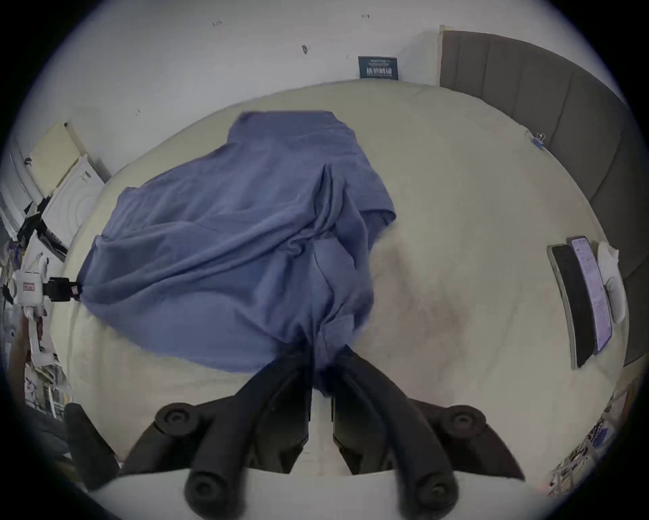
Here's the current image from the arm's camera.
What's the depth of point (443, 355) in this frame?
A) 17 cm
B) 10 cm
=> B)
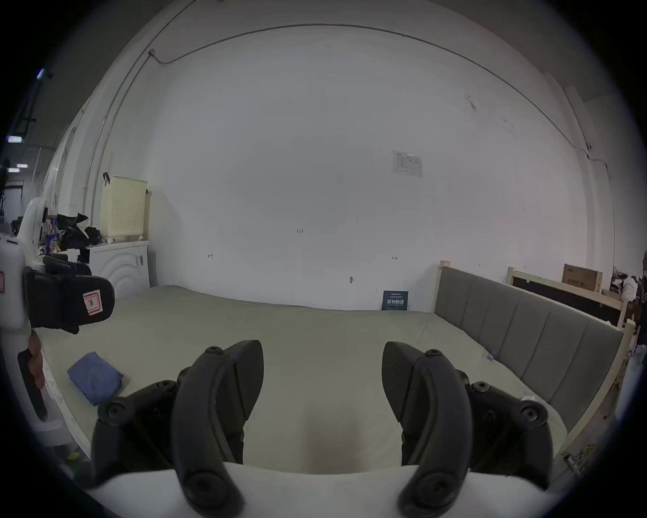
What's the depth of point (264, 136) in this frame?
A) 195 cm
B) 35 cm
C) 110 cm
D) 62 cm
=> C)
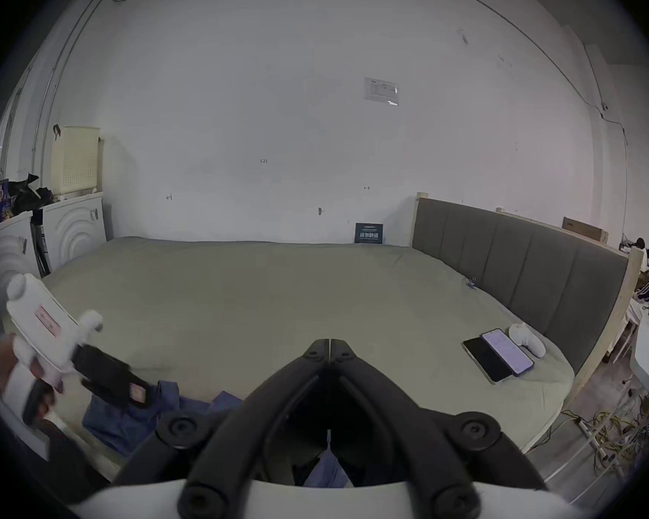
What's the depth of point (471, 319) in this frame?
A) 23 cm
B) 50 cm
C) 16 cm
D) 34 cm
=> B)
